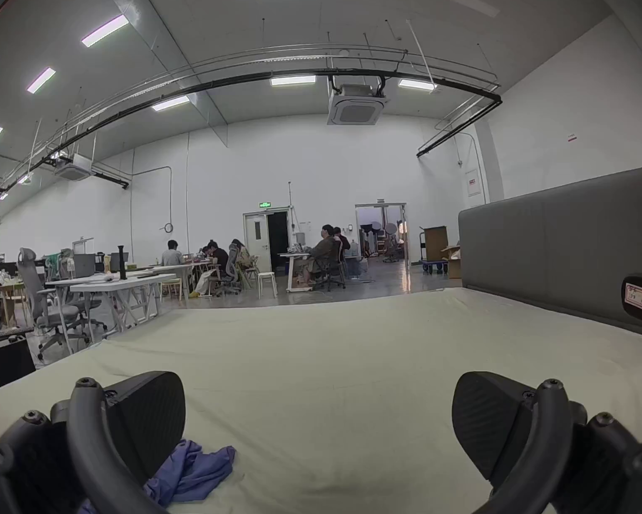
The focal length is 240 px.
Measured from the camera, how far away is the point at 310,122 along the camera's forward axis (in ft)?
23.202

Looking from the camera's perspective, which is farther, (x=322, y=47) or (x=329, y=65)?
(x=329, y=65)

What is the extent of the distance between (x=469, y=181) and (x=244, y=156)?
7692 mm

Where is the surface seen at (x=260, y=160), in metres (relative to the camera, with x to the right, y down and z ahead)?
(-1.907, -3.072, 7.030)

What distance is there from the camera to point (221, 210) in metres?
6.989

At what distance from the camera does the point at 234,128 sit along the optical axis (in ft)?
22.719

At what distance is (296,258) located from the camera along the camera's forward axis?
464.6 centimetres

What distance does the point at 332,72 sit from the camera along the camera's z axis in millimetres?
3177

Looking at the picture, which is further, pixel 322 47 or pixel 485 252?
pixel 322 47

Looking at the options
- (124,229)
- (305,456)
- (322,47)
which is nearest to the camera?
(305,456)

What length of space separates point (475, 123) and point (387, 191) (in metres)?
4.059

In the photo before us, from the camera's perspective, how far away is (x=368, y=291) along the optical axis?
4.317 m

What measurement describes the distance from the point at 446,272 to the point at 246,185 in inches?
246.63

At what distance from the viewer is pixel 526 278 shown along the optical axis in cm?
84.5

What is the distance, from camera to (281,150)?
7.059 meters

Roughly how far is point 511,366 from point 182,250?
8.179 m

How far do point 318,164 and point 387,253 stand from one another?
3642 mm

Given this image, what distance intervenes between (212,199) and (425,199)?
7.008 metres

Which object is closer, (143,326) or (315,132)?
(143,326)

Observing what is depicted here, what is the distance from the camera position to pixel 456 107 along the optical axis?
6263 millimetres

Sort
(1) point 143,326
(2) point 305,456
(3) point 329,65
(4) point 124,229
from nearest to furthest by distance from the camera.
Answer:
(2) point 305,456, (1) point 143,326, (3) point 329,65, (4) point 124,229

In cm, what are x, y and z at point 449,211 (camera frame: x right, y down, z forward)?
(443.2, -157.4, 737.9)

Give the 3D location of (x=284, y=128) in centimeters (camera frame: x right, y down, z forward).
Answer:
(-117.7, -420.5, 702.9)
